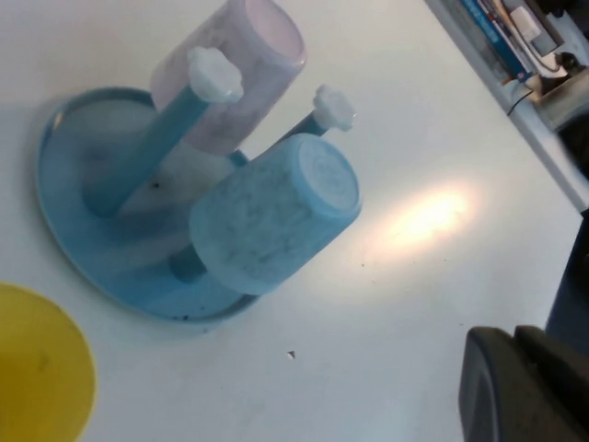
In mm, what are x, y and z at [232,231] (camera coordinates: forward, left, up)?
(313, 33, -2)

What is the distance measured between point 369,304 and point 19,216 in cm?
30.2

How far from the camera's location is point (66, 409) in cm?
23.4

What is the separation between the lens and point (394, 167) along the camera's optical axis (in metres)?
0.68

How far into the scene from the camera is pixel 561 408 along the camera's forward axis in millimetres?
80

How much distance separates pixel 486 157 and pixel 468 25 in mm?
395

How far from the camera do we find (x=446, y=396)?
0.51m

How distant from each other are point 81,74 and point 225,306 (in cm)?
21.0

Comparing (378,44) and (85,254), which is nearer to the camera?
(85,254)

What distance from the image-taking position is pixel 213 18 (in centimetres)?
34.3

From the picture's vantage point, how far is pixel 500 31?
1.11 m

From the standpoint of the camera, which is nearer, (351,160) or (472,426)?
(472,426)

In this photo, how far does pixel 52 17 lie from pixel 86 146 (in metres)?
0.12

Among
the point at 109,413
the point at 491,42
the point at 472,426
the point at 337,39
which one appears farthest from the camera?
the point at 491,42

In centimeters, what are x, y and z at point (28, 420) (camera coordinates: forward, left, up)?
(25.5, 11.9, -8.7)

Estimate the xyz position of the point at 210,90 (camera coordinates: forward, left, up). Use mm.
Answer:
(288, 42, 71)

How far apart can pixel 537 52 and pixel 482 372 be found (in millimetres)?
1238

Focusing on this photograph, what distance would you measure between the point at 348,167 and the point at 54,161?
0.642 feet

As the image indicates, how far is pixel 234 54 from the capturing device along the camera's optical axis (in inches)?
12.89

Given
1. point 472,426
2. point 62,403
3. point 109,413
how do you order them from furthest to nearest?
point 109,413, point 62,403, point 472,426

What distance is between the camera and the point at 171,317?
36.7 centimetres

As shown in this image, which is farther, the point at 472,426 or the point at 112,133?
the point at 112,133

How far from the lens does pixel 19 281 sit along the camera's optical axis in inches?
12.59
